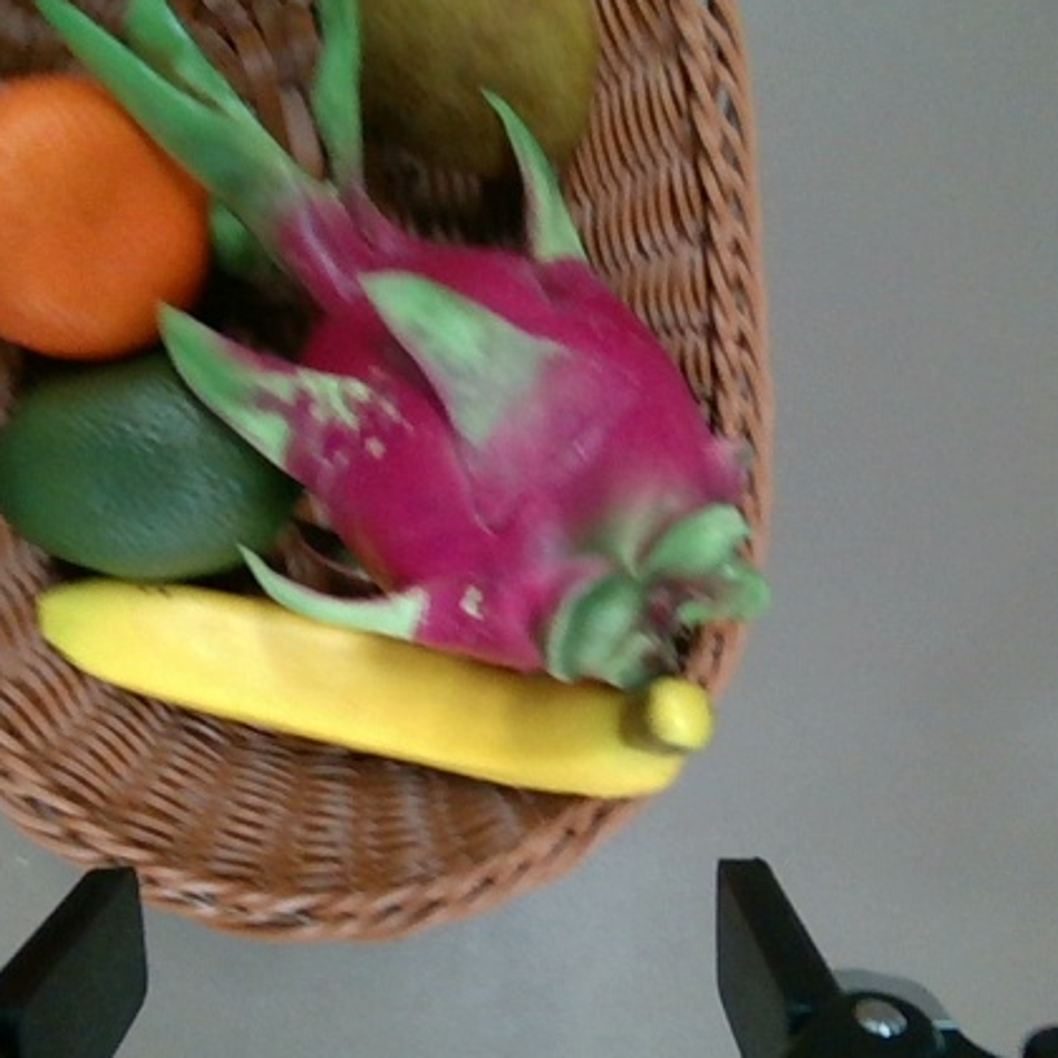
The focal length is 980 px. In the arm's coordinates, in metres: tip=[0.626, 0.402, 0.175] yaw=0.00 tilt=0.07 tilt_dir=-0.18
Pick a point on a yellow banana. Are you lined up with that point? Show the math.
Yellow banana: at (200, 648)
Where the gripper would land: (424, 701)
Error right in the image ~ -0.063 m
Error up in the image ~ 0.014 m
Image right, in the arm's axes = (cos(yaw), sin(yaw)) = (cos(0.00), sin(0.00)) = (1.000, 0.000)
Image up, in the arm's axes = (-sin(yaw), cos(yaw)) = (0.000, 1.000)
Move = error right * image right + error up * image up = -0.063 * (1.000, 0.000) + 0.014 * (0.000, 1.000) = (-0.063, 0.014) m
New position = tip + move = (0.626, 0.402) + (-0.063, 0.014) = (0.563, 0.416) m
Length of the move = sqrt((-0.063)**2 + 0.014**2) = 0.065 m
Lined up (within 0.02 m)? 0.065 >= 0.02, so no
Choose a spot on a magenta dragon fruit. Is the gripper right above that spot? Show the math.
Magenta dragon fruit: at (497, 434)
Where the gripper would land: (424, 701)
Error right in the image ~ 0.017 m
Error up in the image ~ 0.075 m
Image right, in the arm's axes = (cos(yaw), sin(yaw)) = (cos(0.00), sin(0.00)) = (1.000, 0.000)
Image up, in the arm's axes = (-sin(yaw), cos(yaw)) = (0.000, 1.000)
Move = error right * image right + error up * image up = 0.017 * (1.000, 0.000) + 0.075 * (0.000, 1.000) = (0.017, 0.075) m
New position = tip + move = (0.626, 0.402) + (0.017, 0.075) = (0.643, 0.477) m
Length of the move = sqrt(0.017**2 + 0.075**2) = 0.077 m
Lined up (within 0.02 m)? 0.077 >= 0.02, so no
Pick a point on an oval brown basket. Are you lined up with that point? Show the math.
Oval brown basket: at (263, 835)
Where the gripper would land: (424, 701)
Error right in the image ~ -0.049 m
Error up in the image ~ -0.046 m
Image right, in the arm's axes = (cos(yaw), sin(yaw)) = (cos(0.00), sin(0.00)) = (1.000, 0.000)
Image up, in the arm's axes = (-sin(yaw), cos(yaw)) = (0.000, 1.000)
Move = error right * image right + error up * image up = -0.049 * (1.000, 0.000) + (-0.046) * (0.000, 1.000) = (-0.049, -0.046) m
New position = tip + move = (0.626, 0.402) + (-0.049, -0.046) = (0.577, 0.356) m
Length of the move = sqrt((-0.049)**2 + (-0.046)**2) = 0.067 m
Lined up (within 0.02 m)? 0.067 >= 0.02, so no
